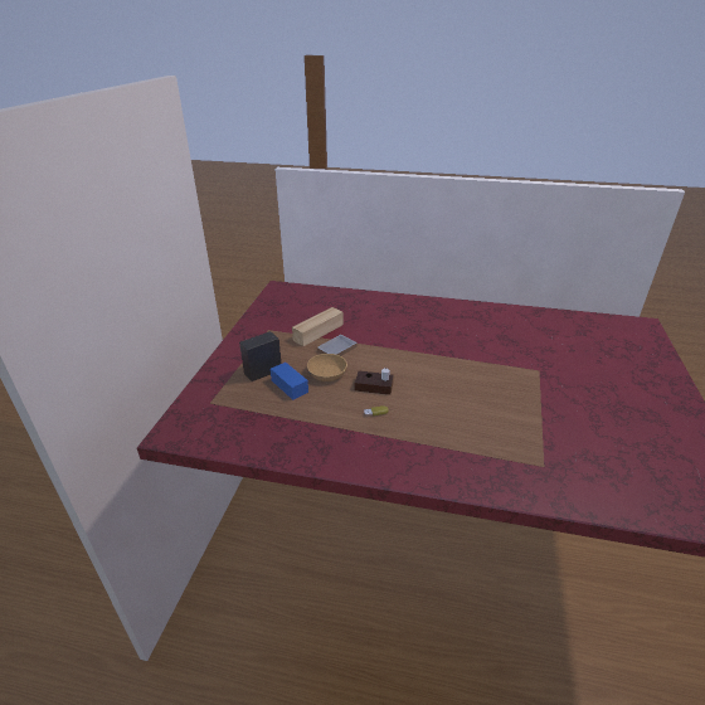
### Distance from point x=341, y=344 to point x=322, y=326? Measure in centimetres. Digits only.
5.8

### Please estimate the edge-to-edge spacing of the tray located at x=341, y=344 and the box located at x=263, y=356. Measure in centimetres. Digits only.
8.8

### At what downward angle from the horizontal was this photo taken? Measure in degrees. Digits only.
34

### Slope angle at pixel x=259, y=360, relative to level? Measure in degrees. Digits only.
90

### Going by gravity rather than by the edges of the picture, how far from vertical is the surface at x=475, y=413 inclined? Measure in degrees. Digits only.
90

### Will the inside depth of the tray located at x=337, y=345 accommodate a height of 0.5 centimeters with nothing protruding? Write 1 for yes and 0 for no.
1

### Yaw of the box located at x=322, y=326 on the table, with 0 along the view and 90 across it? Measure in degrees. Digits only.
43

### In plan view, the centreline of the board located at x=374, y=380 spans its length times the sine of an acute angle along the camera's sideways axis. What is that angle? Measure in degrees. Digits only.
79

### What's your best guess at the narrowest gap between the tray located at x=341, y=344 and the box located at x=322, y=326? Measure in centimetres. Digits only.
3.3

